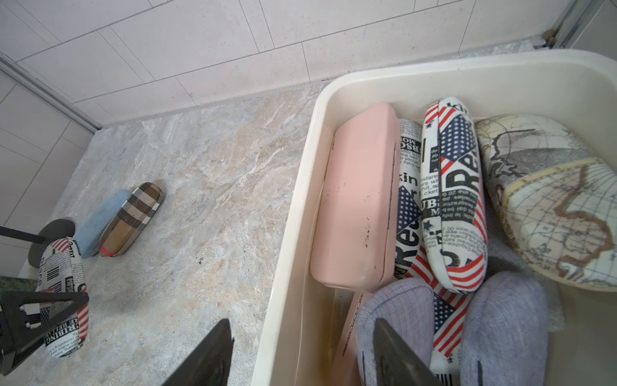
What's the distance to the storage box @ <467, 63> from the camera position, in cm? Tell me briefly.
The depth is 19.8 centimetres.
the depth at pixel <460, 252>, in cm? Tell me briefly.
14.2 centimetres or so.
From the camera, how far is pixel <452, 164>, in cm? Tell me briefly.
About 16.4 centimetres from the camera.
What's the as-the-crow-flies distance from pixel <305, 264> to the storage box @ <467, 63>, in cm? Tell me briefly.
Around 22.6 centimetres, point to point.
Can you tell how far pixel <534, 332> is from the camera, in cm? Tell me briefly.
Roughly 13.9 centimetres from the viewpoint.
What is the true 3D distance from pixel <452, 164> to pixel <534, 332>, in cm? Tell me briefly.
Looks like 11.3 centimetres.
